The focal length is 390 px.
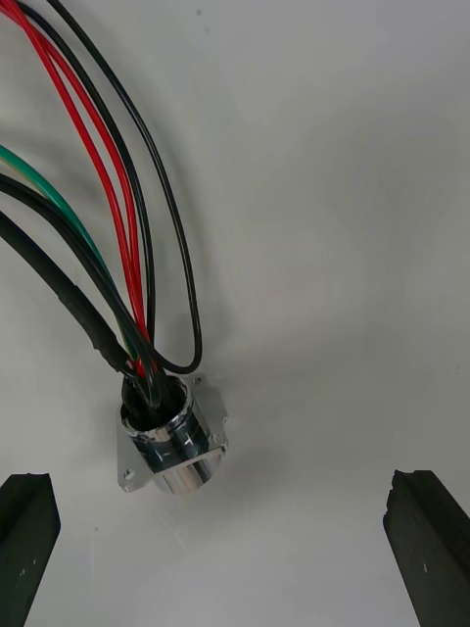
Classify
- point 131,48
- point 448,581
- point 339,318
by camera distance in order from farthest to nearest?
point 339,318 → point 131,48 → point 448,581

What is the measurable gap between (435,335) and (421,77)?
0.261 ft

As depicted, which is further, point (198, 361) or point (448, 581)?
point (198, 361)

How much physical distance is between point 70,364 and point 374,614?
15.8 cm

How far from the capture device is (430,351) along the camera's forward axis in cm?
13.0

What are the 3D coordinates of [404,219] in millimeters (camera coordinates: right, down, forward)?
(54, -29, 119)

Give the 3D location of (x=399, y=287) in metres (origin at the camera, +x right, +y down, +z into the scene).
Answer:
(0.054, -0.008, 0.124)

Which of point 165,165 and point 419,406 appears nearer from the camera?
point 165,165

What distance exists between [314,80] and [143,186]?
58 mm

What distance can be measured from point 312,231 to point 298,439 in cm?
7.1

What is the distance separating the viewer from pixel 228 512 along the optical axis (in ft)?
0.458

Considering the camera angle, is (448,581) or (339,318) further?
(339,318)

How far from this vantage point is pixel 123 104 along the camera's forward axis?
4.22 inches

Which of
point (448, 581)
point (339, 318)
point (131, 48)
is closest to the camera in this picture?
point (448, 581)

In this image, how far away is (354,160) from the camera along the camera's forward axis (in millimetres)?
114

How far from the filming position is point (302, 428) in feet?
0.439

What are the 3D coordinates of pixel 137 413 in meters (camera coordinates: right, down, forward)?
(-0.025, 0.027, 0.102)

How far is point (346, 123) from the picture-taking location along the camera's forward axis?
112mm

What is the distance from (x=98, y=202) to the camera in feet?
0.369

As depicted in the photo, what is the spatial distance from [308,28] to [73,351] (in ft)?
0.384

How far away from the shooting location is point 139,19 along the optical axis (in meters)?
0.102

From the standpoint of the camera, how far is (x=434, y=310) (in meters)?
0.127
